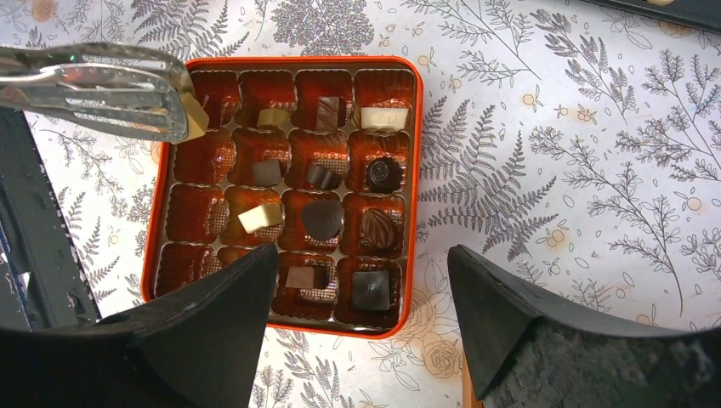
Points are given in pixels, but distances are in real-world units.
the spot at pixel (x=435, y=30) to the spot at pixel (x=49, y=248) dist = 0.397 m
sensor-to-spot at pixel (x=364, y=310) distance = 0.257 m
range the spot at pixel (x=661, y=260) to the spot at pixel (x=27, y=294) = 0.521 m
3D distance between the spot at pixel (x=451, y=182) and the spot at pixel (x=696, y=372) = 0.248 m
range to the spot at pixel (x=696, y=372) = 0.043 m
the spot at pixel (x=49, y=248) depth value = 0.335 m
